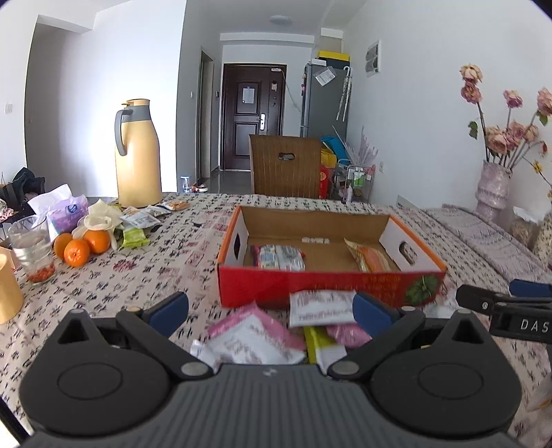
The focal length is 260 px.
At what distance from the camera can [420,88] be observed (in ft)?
4.074

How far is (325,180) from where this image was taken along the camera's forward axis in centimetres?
205.0

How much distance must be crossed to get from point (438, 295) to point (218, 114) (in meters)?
4.636

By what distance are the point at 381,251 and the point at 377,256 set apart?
7.7 cm

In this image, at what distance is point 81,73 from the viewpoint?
2128 millimetres

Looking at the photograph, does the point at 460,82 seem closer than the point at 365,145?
Yes

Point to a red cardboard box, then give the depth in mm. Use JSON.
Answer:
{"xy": [311, 284], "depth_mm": 308}

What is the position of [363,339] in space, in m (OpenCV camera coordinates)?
(0.101, 0.119, 0.253)

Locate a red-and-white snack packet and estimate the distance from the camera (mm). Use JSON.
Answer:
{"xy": [278, 257], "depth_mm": 393}

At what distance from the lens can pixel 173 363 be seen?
0.197ft

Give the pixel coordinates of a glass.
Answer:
(33, 250)

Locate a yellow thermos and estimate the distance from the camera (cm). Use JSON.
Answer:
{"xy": [138, 155], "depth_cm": 61.0}

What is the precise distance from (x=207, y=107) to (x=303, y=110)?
5.484ft

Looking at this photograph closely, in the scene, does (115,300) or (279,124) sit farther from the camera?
(279,124)

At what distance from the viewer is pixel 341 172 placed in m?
2.271

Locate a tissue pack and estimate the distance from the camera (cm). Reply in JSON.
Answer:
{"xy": [66, 210], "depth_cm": 40.9}

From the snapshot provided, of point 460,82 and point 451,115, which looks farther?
point 451,115

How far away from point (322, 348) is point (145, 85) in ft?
10.003

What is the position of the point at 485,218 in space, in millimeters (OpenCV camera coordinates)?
(723, -41, 648)

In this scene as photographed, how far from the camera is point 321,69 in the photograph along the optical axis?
103.84 inches

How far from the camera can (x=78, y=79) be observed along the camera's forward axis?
2.157 metres

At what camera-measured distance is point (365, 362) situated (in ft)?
0.201

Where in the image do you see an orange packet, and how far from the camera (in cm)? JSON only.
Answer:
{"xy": [373, 258], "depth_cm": 42.2}
